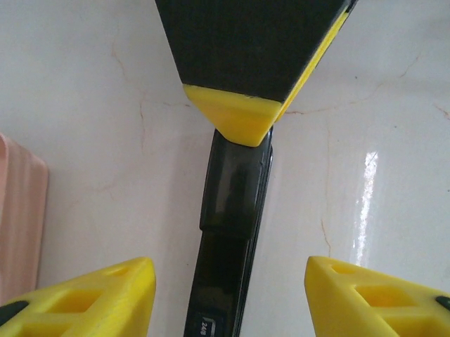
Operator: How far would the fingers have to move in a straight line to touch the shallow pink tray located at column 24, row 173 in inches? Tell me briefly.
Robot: 5.8 inches away.
